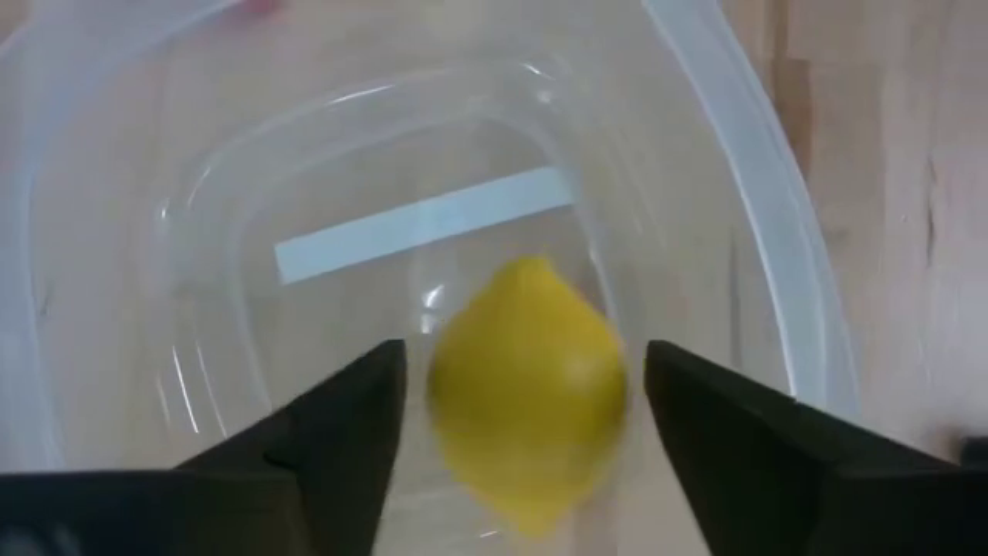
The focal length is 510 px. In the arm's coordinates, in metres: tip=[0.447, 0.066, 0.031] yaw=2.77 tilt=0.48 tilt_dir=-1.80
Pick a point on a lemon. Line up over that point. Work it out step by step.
Lemon: at (528, 391)
Going straight down, the gripper lands at: (539, 362)
Gap right in the picture ≈ -0.002 m
Gap up in the picture ≈ -0.005 m
Picture right, in the arm's axes = (cos(yaw), sin(yaw)) = (cos(2.77), sin(2.77)) = (-0.932, 0.363)
Picture up, in the arm's axes = (-sin(yaw), cos(yaw)) = (-0.363, -0.932)
Move = gap right × picture right + gap up × picture up = -0.002 × (-0.932, 0.363) + (-0.005) × (-0.363, -0.932) = (0.004, 0.004) m
Target = tip + move = (0.447, 0.066) + (0.004, 0.004) = (0.451, 0.070) m
Distance to move = √(0.004² + 0.004²) = 0.006 m
Lined up to begin with (within 0.02 m)? 0.006 < 0.02, so yes
